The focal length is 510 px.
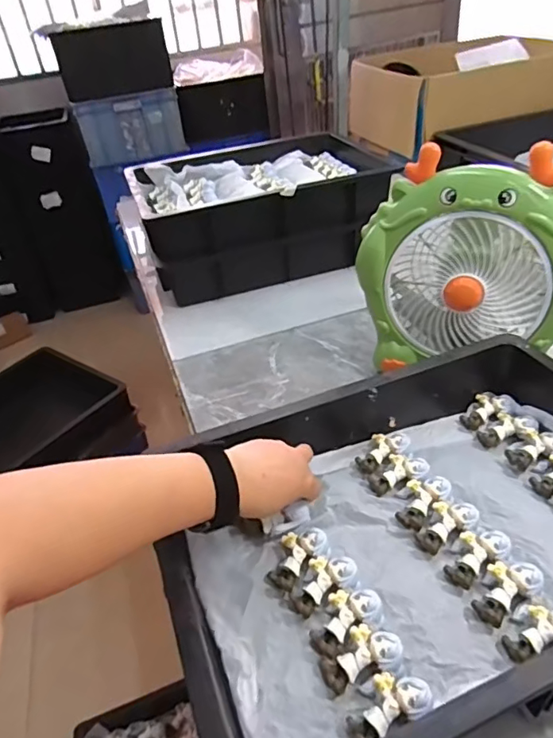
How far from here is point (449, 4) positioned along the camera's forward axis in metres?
2.269

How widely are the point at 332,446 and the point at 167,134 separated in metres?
2.024

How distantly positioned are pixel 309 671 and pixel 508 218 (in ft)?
1.562

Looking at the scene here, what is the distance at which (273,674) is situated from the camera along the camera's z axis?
39.4cm

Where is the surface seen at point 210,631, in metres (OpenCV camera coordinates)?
(-0.052, 0.208, 0.407)

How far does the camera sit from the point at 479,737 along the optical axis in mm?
363

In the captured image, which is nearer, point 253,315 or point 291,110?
point 253,315

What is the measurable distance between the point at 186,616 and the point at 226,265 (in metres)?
0.613

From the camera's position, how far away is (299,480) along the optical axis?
0.445 meters

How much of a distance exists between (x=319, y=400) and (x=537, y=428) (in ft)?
0.795

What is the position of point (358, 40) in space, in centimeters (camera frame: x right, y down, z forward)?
(37.2, -148.2, 231.8)

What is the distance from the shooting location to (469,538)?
0.462 meters

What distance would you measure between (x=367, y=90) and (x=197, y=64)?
131.3 cm

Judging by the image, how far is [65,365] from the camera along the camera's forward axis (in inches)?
77.47

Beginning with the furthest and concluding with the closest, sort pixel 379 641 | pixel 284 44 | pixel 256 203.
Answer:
pixel 284 44
pixel 256 203
pixel 379 641

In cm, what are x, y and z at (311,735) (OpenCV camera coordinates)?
(2.5, 26.1, 36.5)

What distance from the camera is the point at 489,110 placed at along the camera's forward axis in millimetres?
1136

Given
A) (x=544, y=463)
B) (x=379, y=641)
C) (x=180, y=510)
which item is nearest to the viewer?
(x=180, y=510)

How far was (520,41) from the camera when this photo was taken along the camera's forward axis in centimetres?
116.0

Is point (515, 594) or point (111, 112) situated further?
point (111, 112)

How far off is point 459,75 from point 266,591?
3.696 ft

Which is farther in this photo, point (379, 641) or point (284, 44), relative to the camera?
point (284, 44)

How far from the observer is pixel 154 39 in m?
1.960
